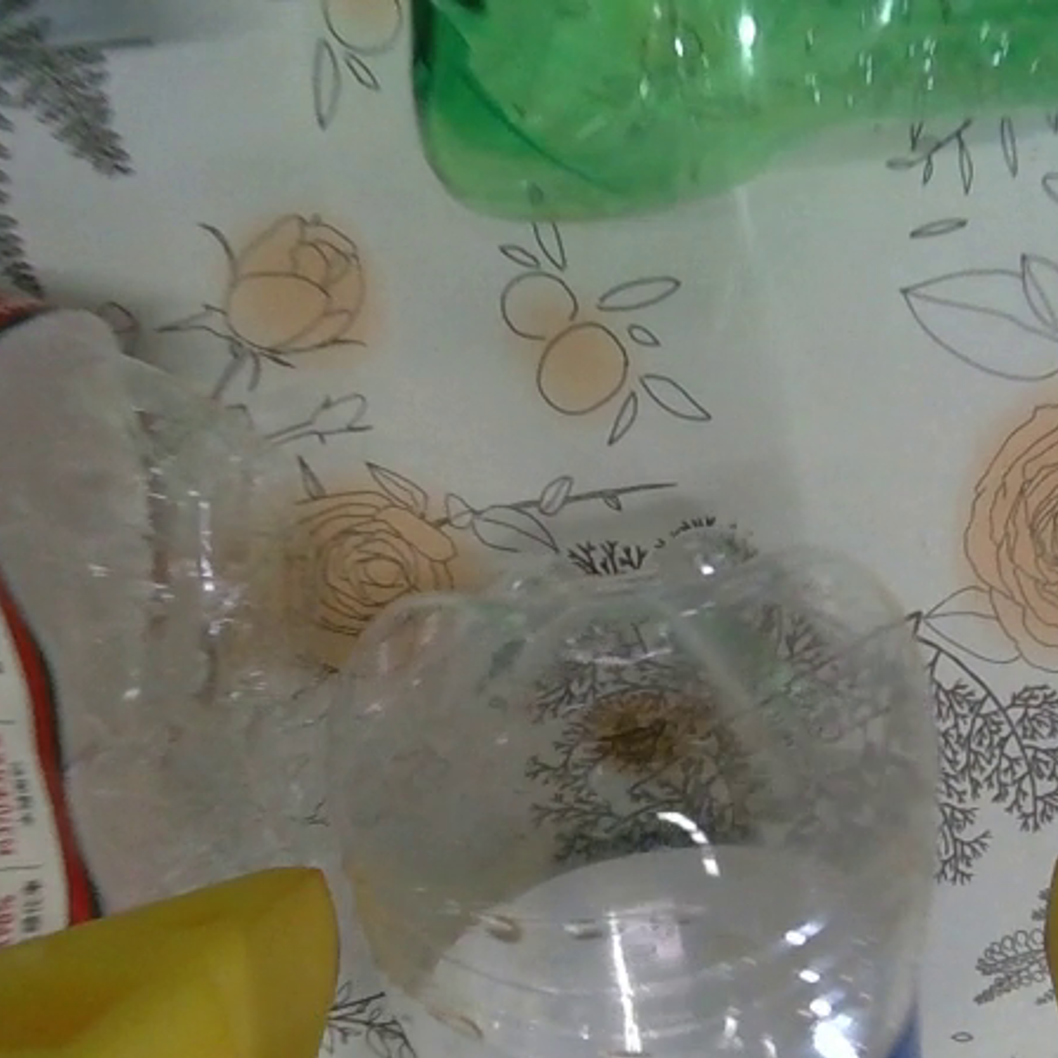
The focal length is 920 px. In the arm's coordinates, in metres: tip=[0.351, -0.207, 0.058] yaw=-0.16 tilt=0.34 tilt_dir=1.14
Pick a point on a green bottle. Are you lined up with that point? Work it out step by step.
Green bottle: pixel (598, 100)
Where the gripper would land: (654, 768)
Offset right in the image ≈ -0.006 m
Offset up in the image ≈ 0.091 m
Image right, in the arm's axes = (cos(yaw), sin(yaw)) = (cos(-0.16), sin(-0.16)) = (0.987, -0.159)
Image up, in the arm's axes = (-sin(yaw), cos(yaw)) = (0.159, 0.987)
Move = offset right × image right + offset up × image up = -0.006 × (0.987, -0.159) + 0.091 × (0.159, 0.987) = (0.009, 0.091) m
Target = tip + move = (0.351, -0.207) + (0.009, 0.091) = (0.360, -0.116) m
Distance to move = √(0.009² + 0.091²) = 0.091 m
Lined up (within 0.02 m)? 0.091 ≥ 0.02, so no
